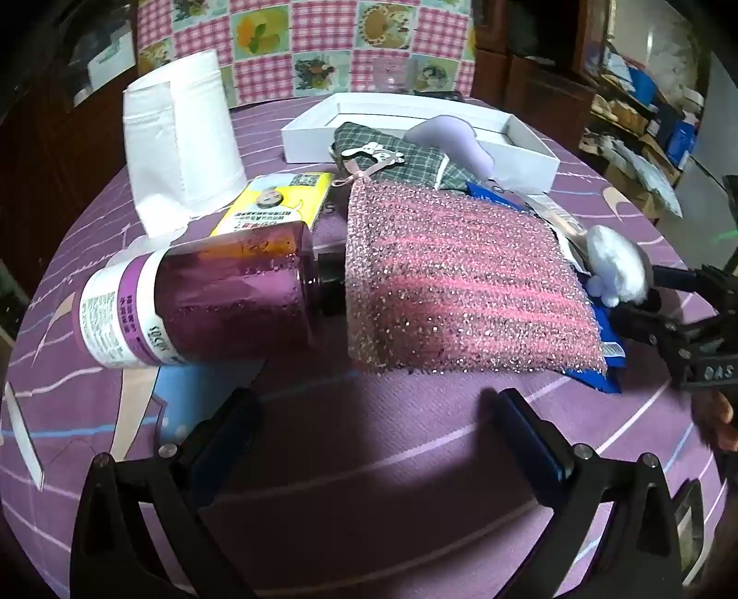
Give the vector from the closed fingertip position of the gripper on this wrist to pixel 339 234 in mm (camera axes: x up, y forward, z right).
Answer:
(83, 48, -23)

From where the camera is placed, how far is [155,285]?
0.084 m

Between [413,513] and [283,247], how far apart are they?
0.109 meters

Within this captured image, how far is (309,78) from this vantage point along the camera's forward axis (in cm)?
43.8

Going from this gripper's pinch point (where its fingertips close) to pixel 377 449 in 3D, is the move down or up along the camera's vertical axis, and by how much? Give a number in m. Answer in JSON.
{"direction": "down", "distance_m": 0.021}

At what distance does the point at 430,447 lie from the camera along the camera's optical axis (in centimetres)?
10.3

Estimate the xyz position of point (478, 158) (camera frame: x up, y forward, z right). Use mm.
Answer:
(105, 168, 72)

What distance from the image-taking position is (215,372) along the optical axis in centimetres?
11.9

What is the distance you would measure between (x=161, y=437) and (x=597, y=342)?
19.0 centimetres

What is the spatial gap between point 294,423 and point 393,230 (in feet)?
0.278

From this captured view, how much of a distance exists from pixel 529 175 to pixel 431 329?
0.232 m

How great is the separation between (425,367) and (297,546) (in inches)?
3.42

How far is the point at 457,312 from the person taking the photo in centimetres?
6.8

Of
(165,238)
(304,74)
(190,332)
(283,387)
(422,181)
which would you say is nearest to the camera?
(190,332)

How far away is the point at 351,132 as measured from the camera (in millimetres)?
165

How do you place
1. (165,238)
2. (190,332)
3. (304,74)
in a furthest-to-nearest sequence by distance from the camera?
(304,74)
(165,238)
(190,332)

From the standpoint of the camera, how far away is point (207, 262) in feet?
0.295

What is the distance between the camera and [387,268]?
0.241 feet

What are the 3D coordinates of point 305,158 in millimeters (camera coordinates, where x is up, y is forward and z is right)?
(149, 245, -69)

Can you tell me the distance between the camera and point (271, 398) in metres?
0.113

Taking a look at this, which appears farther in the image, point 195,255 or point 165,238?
point 165,238

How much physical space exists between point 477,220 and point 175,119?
0.213 m

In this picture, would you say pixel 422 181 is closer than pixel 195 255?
No

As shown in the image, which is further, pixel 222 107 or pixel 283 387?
pixel 222 107

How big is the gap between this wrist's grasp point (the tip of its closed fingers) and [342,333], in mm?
28

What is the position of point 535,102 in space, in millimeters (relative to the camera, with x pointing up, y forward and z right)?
(574, 534, 446)

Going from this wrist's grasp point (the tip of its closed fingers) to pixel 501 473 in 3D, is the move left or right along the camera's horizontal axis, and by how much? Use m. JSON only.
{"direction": "right", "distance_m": 0.052}
